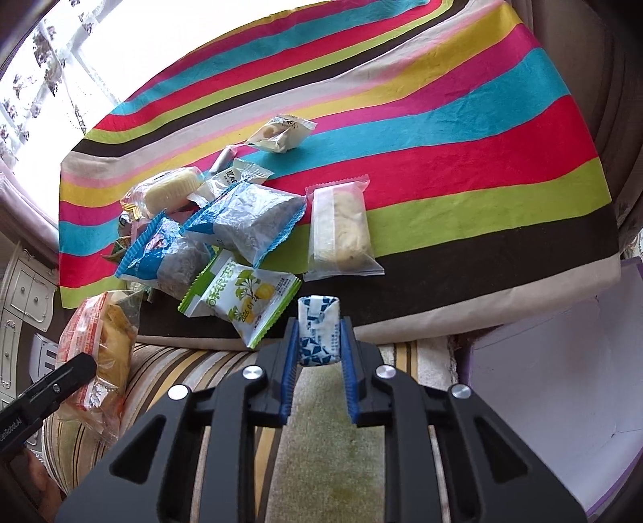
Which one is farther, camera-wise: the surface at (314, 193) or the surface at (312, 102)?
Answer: surface at (312, 102)
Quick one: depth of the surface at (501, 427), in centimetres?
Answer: 4.6
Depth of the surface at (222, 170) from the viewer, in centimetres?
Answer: 27.1
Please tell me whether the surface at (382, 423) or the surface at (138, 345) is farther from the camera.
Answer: surface at (138, 345)
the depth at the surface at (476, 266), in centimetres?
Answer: 14.3
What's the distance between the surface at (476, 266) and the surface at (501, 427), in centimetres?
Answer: 12.0
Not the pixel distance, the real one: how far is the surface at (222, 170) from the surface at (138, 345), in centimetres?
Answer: 22.3
